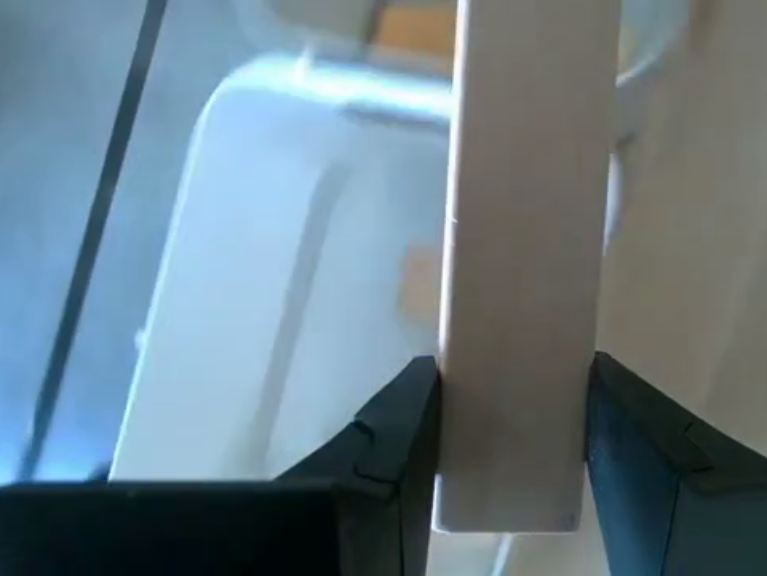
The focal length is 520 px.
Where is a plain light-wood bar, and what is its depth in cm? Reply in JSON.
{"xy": [526, 192], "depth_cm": 9.3}
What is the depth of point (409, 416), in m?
0.077
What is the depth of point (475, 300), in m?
0.095
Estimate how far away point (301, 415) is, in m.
0.252
